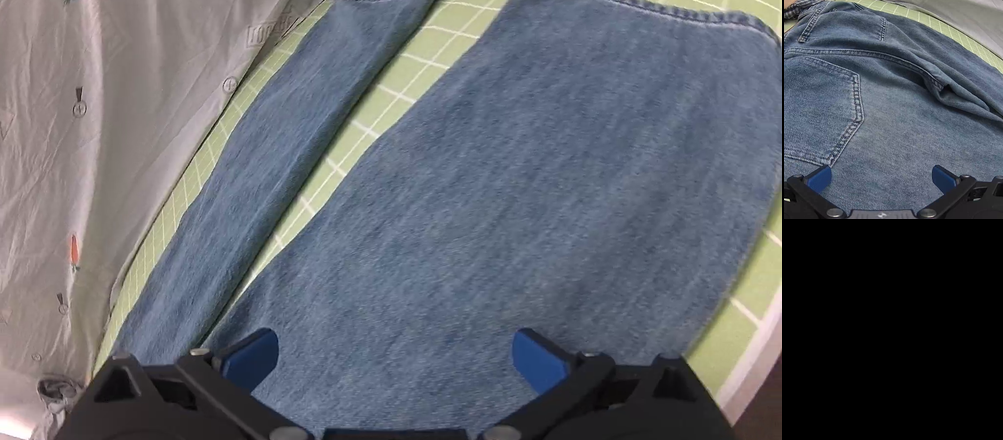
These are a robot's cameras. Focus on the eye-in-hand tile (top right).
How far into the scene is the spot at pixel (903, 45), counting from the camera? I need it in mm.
275 millimeters.
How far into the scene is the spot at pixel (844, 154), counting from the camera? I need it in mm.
146 millimeters.
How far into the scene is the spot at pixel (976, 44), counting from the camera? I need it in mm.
496 millimeters.
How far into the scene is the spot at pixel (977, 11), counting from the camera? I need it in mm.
442 millimeters.
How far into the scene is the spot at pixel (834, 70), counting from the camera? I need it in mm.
188 millimeters.
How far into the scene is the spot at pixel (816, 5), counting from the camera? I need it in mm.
267 millimeters.
